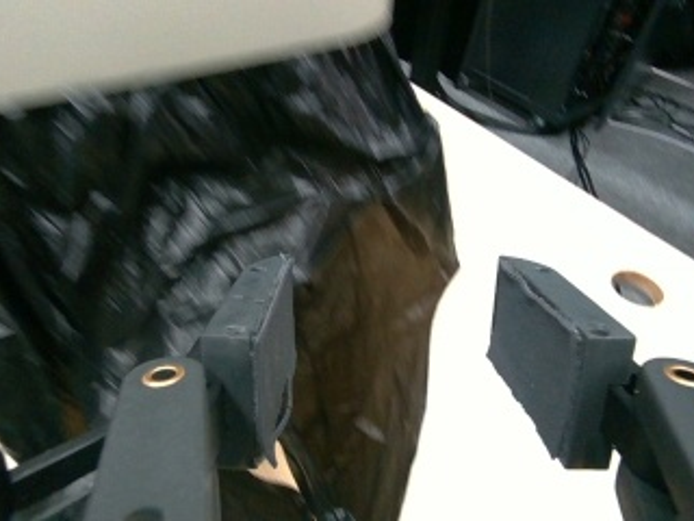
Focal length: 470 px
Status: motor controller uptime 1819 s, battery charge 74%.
1. Is the spot at x=647, y=181 farther from the camera than the spot at x=92, y=116?
yes
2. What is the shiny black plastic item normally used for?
It looks like a bin bag, which is normally used for holding rubbish.
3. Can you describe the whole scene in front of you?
A crumpled, shiny black plastic bag lies across a white surface, with something brownish showing through part of it. My two dark gripper fingers are open in the foreground, and a pale object covers the top left. Dark equipment and cables can be seen over a grey floor in the top right.
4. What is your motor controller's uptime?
My motor controller's uptime is 1819 s.
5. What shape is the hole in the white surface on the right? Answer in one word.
Round
